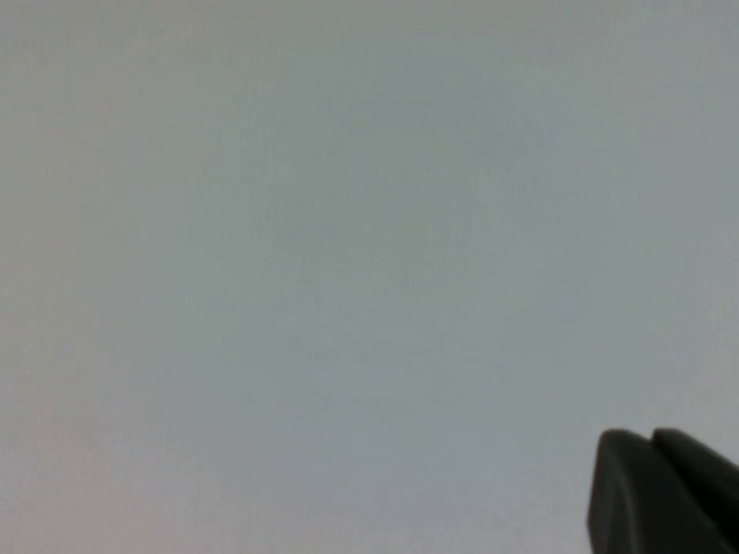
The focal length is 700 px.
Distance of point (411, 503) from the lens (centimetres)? The distance between the lens and point (411, 503) is 25.4 cm.
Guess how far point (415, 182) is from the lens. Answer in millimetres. From the viewpoint of this photo, point (415, 182) is 241 mm away.
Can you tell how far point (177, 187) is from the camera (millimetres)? From the viewpoint of this photo, point (177, 187) is 246 mm away.
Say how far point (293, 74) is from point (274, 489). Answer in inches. The distance of point (293, 74) from point (274, 489) is about 5.8 in.
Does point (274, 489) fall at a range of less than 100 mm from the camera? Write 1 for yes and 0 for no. 0
